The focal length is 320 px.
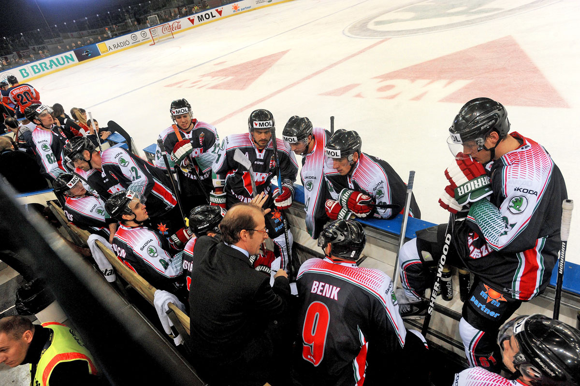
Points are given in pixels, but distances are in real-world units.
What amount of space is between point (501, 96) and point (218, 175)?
4992 mm

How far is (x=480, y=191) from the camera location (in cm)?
169

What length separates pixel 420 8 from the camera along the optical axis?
42.7ft

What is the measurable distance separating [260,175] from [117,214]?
140 cm

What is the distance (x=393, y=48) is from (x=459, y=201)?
8.89 metres

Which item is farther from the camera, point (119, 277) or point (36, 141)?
point (36, 141)

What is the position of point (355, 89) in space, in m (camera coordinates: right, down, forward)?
(1.48, -2.36, 7.23)

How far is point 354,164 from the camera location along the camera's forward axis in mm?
2545

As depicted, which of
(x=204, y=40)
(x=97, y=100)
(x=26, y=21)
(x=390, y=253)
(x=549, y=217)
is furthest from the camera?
(x=26, y=21)

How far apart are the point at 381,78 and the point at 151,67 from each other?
11.3 m

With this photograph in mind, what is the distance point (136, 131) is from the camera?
7898 millimetres

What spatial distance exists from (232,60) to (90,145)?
10373mm

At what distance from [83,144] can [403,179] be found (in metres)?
3.65

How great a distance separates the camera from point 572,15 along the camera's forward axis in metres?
8.62

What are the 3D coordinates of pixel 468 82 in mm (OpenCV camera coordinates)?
(3466, -2148, 6156)

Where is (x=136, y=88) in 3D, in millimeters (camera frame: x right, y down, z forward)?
(-5660, -3856, 11664)

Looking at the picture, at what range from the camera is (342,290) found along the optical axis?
5.35ft

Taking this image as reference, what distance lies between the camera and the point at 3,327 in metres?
1.68

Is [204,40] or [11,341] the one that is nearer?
[11,341]

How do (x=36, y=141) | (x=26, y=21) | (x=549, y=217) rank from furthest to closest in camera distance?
(x=26, y=21) → (x=36, y=141) → (x=549, y=217)

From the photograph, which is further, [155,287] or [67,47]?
[67,47]

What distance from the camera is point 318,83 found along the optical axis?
26.8ft

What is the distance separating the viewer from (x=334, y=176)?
2.79 m
